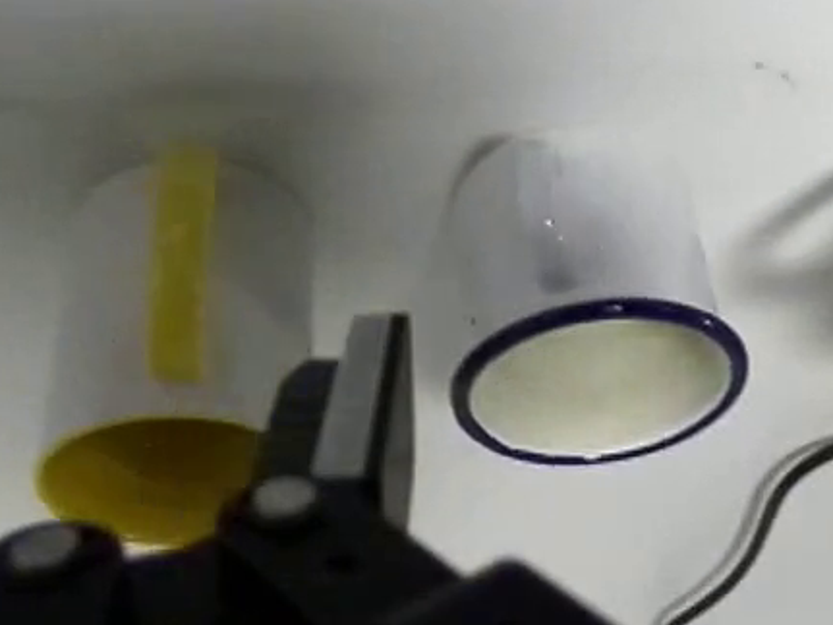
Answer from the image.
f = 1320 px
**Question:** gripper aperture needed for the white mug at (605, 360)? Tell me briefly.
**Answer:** About 2.9 inches across.

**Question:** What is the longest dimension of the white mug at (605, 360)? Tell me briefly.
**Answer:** Looks like 4.2 inches.

